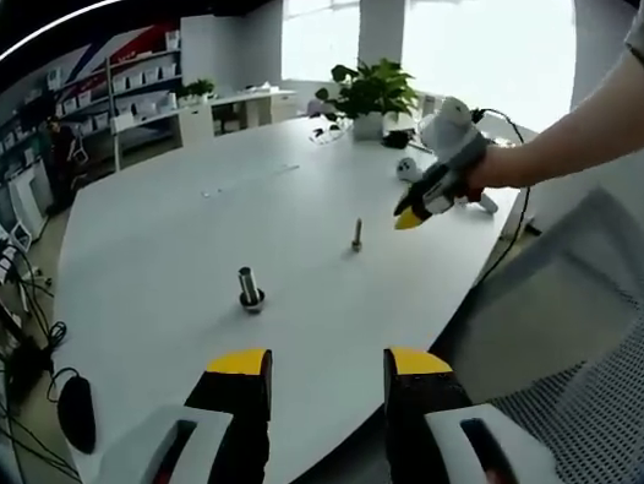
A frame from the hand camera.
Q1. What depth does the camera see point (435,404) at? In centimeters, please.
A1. I'd estimate 6.5 cm.

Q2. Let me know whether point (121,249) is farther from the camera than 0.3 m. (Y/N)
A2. Y

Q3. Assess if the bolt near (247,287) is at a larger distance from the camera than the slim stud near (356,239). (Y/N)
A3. N

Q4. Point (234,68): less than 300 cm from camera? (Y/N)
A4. N

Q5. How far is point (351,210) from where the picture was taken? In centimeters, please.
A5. It's about 55.4 cm away.

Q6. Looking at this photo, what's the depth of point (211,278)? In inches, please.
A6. It's roughly 15.0 in from the lens.

